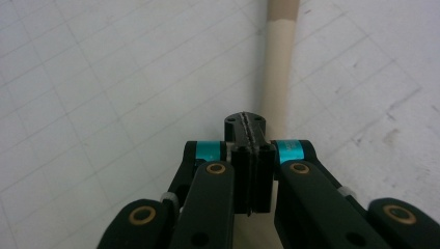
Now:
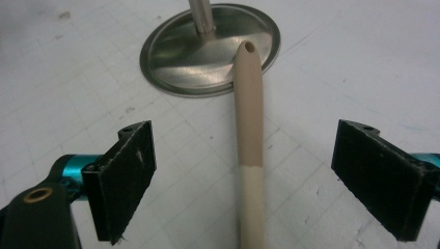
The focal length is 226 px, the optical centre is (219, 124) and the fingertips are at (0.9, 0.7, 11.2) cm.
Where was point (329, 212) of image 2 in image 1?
[364, 85]
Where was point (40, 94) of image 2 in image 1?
out of view
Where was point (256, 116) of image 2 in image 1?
out of view
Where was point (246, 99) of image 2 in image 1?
out of view
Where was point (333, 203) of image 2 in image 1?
[370, 77]
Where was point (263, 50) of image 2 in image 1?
out of view
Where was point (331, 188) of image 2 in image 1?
[371, 62]
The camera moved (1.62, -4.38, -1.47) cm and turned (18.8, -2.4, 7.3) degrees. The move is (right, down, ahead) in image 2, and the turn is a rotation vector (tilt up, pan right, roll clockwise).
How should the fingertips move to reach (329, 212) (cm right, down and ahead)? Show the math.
Match in image 1: (364, 85)
Lens distortion: small
Corrected for the turn = (364, 85) rotated by (-18.8, 2.4, -7.3) degrees = (374, 141)
Shift in y = 141 − 212 = -71 px
Pixels from centre = 141 − 124 = 17 px
Depth = (focal length × move down − pixels from centre × move ahead) ÷ shift = (226 × (-4.38) − 17 × (-1.47)) ÷ (-71) = (-989.88 − (-24.99)) ÷ (-71) = -964.89 ÷ (-71) = 13.6 cm
Right of the camera = (x − centre x) × depth ÷ focal length = (329 − 219) × 13.6 ÷ 226 = 6.6 cm
Down from the camera = (y − centre y) × depth ÷ focal length = (212 − 124) × 13.6 ÷ 226 = 5.3 cm
Offset = (right, down, depth) − fingertips = (6.6, 5.3, 13.6) − (0.9, 0.7, 11.2) = (5.7, 4.6, 2.4) cm
Between the fingers? no
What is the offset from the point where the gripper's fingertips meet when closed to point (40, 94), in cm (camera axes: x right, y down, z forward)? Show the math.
Match in image 1: out of view, so can't triangulate
Depth ≈ 23.4 cm
Right of the camera ≈ -18.7 cm
Down from the camera ≈ -3.1 cm
Offset = (right, down, depth) − fingertips = (-18.7, -3.1, 23.4) − (0.9, 0.7, 11.2) = (-19.6, -3.8, 12.2) cm
Between the fingers? no
